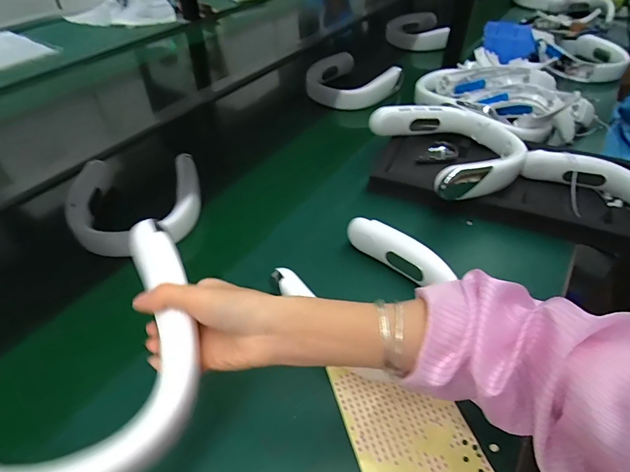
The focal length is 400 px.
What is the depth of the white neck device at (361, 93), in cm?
92.9
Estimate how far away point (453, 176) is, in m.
0.631
